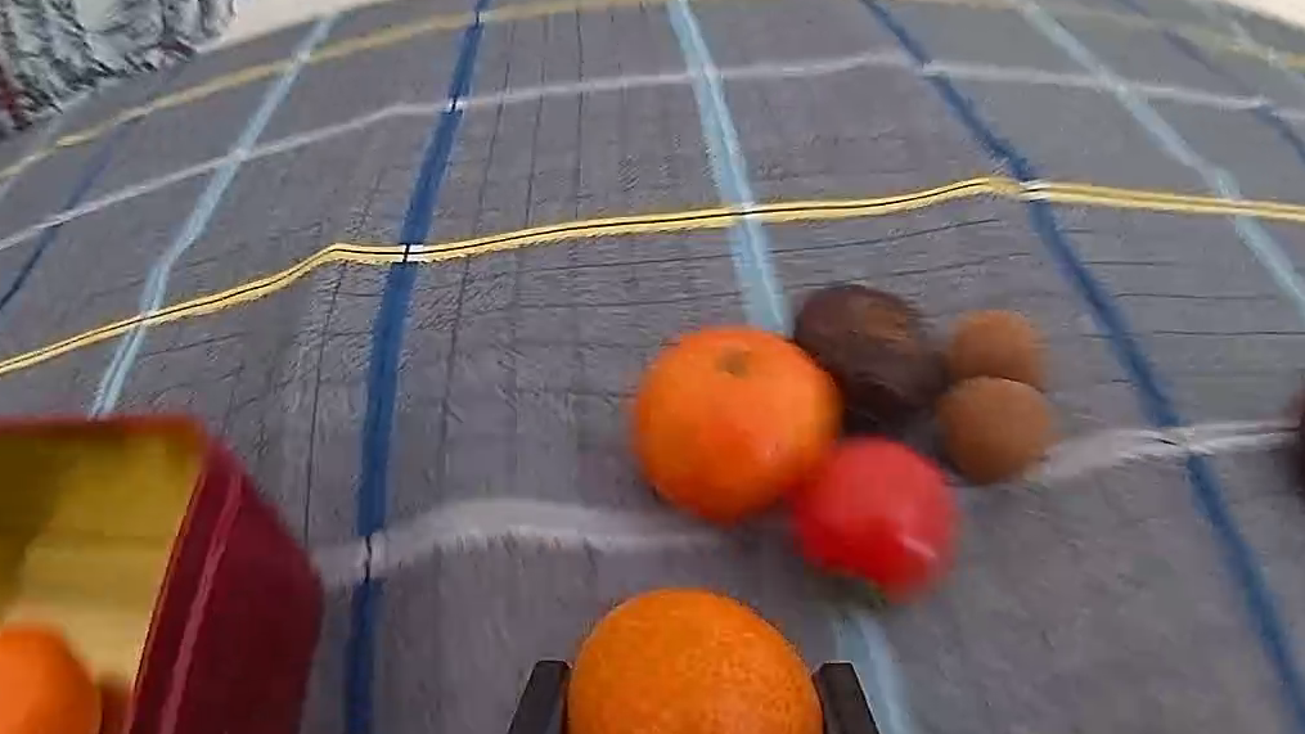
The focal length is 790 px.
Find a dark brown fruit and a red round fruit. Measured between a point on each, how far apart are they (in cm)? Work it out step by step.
Dark brown fruit: at (869, 358), depth ≈ 16.8 cm
Red round fruit: at (876, 522), depth ≈ 14.1 cm
Offset in the image plane ≈ 3.5 cm
Depth offset = 16.8 - 14.1 = 2.7 cm
Straight-line distance = sqrt(offset in the image plane^2 + depth offset^2) = sqrt(3.5^2 + 2.7^2) = 4.4 cm
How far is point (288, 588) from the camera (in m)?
0.143
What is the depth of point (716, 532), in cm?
16.8
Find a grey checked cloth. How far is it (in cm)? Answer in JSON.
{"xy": [1152, 640], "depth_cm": 14.8}
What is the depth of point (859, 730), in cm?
9.6
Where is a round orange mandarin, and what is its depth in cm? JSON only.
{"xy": [696, 724], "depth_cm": 9.3}
